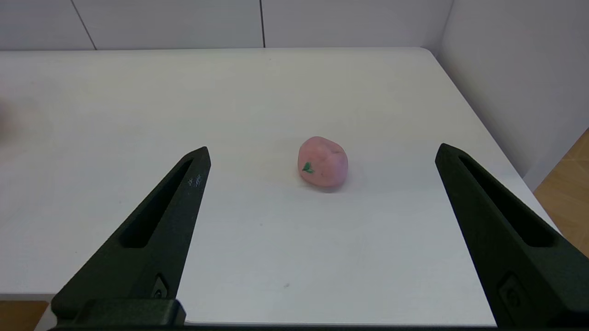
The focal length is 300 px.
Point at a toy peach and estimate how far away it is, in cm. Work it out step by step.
Position in the image: (323, 162)
Edge pixels: (298, 153), (347, 174)
Size in pixels = sqrt((347 - 298)^2 + (174 - 153)^2) = 53 px
Physical size: about 5.8 cm
Depth = focal length * physical size / size in pixels = 300 * 5.8 / 53 = 32.8 cm
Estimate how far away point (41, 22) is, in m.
0.63
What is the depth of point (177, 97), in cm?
50.2
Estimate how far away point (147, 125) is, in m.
0.44
